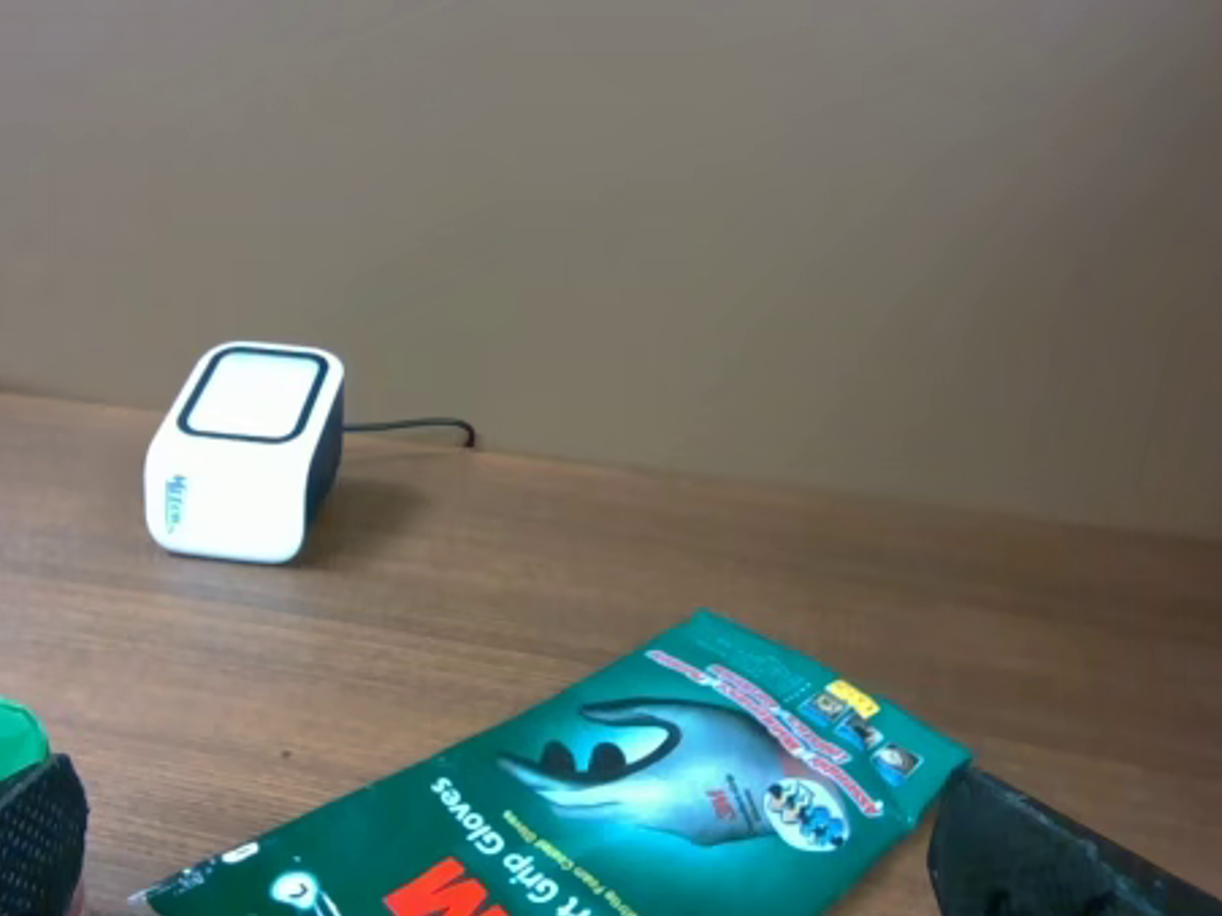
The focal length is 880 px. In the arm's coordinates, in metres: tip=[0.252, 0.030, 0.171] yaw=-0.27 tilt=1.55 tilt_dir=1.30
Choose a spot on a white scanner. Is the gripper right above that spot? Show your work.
White scanner: pixel (250, 445)
Spot straight below the gripper: below the picture
Offset right in the picture ≈ -0.130 m
Offset up in the picture ≈ 0.362 m
Picture right, in the arm's axes = (cos(yaw), sin(yaw)) = (cos(-0.27), sin(-0.27)) = (0.964, -0.267)
Picture up, in the arm's axes = (-sin(yaw), cos(yaw)) = (0.267, 0.964)
Move = offset right * picture right + offset up * picture up = -0.130 * (0.964, -0.267) + 0.362 * (0.267, 0.964) = (-0.029, 0.384) m
Target = tip + move = (0.252, 0.030) + (-0.029, 0.384) = (0.223, 0.414) m
Length of the move = sqrt((-0.029)^2 + 0.384^2) = 0.385 m
Lined up (within 0.02 m)? 0.385 >= 0.02, so no
